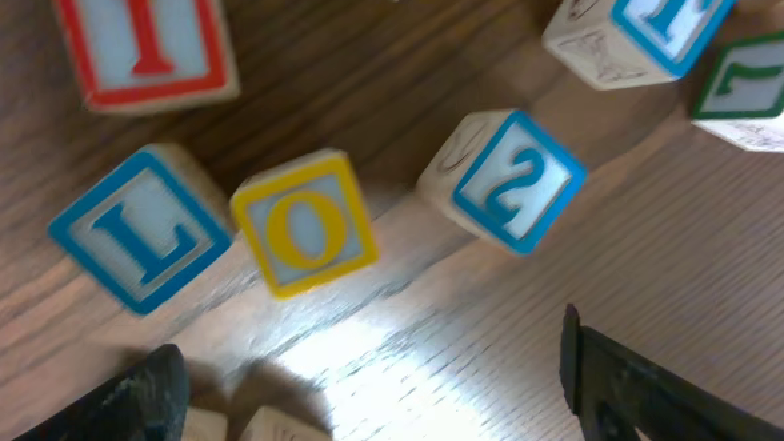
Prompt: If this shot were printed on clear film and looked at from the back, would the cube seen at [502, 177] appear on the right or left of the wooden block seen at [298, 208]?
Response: left

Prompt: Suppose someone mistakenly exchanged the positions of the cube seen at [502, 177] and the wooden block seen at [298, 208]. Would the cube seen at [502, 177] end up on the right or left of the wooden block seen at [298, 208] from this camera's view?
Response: left

